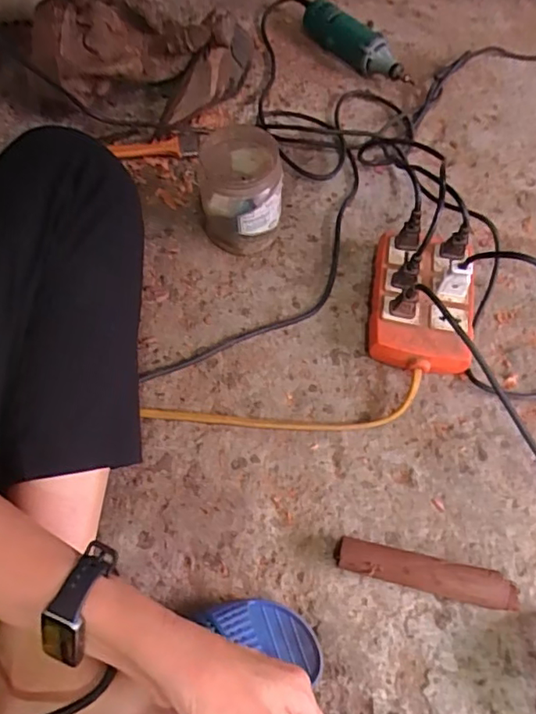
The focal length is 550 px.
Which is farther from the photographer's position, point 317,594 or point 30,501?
point 317,594

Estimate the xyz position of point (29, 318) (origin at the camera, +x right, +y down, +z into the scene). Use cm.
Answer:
(-16.1, -2.6, 37.3)

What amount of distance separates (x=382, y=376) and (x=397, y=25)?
70.4 centimetres

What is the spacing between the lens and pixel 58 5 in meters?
0.67

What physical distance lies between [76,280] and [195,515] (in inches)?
9.62

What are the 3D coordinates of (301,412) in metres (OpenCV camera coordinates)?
(0.035, 0.057, 0.570)

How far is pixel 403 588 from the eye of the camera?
48.9 centimetres

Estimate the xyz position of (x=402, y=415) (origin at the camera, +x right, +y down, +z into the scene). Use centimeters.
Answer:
(13.7, 5.9, 56.3)

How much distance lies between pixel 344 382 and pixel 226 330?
143mm

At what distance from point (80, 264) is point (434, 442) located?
37.9cm

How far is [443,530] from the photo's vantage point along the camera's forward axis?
517 millimetres

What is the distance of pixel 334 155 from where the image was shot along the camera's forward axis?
745 millimetres

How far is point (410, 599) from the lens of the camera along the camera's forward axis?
48.7 centimetres

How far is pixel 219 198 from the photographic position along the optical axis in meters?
0.60

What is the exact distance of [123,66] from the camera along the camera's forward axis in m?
0.70

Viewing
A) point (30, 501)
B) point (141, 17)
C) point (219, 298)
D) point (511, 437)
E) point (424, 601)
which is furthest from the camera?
point (141, 17)

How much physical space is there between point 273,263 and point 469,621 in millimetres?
421

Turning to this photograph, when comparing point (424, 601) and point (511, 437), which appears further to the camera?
point (511, 437)

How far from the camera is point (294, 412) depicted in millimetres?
570

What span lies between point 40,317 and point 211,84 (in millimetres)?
489

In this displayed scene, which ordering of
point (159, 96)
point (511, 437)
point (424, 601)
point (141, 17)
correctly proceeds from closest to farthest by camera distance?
point (424, 601), point (511, 437), point (141, 17), point (159, 96)

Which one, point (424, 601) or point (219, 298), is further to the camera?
point (219, 298)

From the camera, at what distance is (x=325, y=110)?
790 mm
